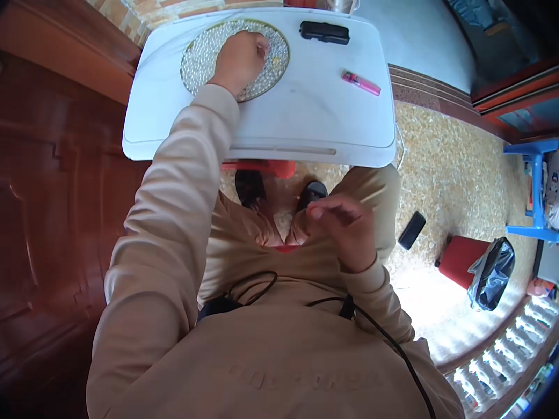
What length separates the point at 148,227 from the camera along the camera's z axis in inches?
8.03

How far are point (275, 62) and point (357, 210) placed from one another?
0.325m

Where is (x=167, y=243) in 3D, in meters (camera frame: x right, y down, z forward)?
(-0.120, 0.038, 0.207)

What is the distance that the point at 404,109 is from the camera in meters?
0.824

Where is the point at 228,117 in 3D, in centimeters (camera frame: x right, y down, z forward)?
(-6.9, -12.8, 27.2)

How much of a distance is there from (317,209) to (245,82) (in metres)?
0.209

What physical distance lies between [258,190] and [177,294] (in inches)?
26.11

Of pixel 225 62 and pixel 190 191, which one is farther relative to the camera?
pixel 225 62

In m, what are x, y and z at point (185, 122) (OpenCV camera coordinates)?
(-0.122, -0.114, 0.244)

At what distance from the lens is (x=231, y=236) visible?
19.09 inches

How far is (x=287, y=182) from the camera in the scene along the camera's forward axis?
2.826 ft

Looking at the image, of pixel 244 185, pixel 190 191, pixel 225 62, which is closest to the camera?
pixel 190 191

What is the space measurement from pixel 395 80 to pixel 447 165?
50.6 cm

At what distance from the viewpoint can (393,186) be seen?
1.408ft

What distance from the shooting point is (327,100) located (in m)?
0.364

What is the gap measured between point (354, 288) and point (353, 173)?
0.297 meters

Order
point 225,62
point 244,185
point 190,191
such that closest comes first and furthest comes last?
point 190,191
point 225,62
point 244,185

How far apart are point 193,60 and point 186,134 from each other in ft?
0.845

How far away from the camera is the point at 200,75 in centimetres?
34.9

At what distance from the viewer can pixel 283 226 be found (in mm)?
883

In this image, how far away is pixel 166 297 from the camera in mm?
175
